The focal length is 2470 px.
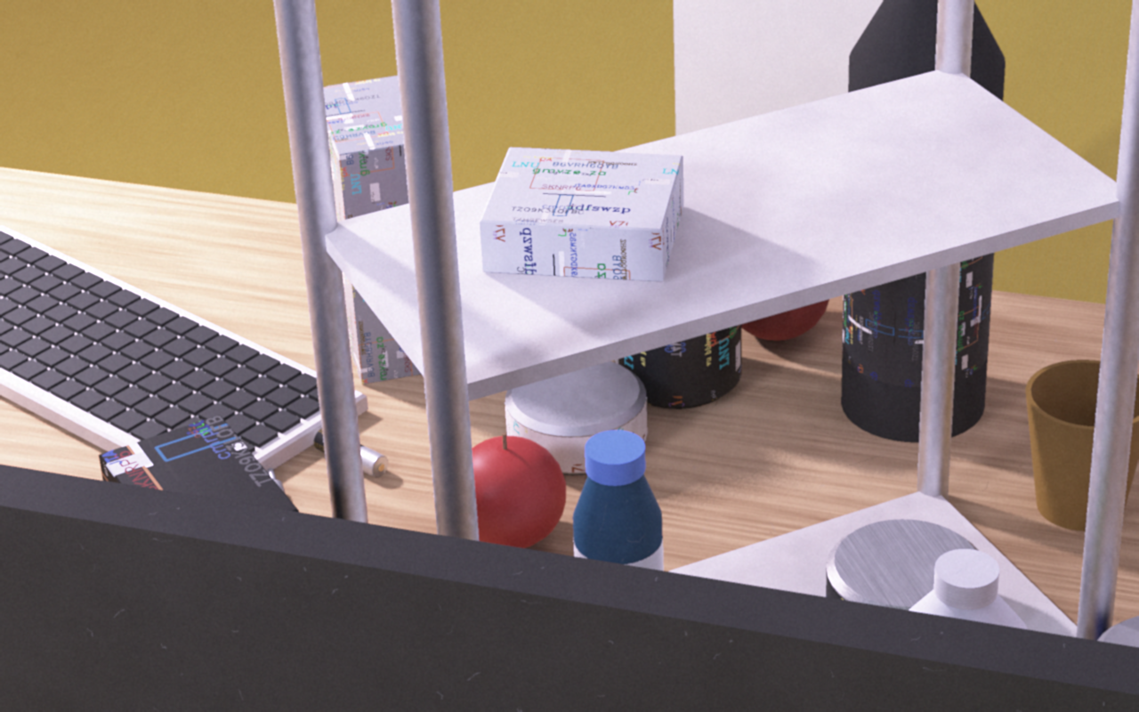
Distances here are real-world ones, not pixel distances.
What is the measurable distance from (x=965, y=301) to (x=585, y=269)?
1.288 feet

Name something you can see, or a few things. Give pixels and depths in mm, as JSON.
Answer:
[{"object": "can", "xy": [577, 411], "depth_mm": 1466}]

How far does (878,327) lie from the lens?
1.45 meters

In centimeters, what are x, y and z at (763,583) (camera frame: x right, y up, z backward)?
(10.7, -12.5, -136.2)

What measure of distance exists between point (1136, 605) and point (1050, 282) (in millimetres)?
2149

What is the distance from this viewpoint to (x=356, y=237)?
45.69 inches

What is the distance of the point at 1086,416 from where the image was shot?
4.678 feet

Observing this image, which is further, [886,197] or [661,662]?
[886,197]

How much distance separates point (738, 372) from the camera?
1.53 meters

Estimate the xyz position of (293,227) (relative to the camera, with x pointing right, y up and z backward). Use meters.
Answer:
(-0.195, 0.091, -1.741)

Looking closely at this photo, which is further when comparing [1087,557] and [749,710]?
[1087,557]

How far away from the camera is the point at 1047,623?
1323 mm

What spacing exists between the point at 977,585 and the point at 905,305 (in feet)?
1.04

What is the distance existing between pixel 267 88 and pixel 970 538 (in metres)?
2.83

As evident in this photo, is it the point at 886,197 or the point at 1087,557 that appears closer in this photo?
the point at 886,197

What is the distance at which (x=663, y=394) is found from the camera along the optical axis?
59.67 inches

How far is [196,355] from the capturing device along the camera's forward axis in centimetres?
157.0

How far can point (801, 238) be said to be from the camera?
3.750 feet
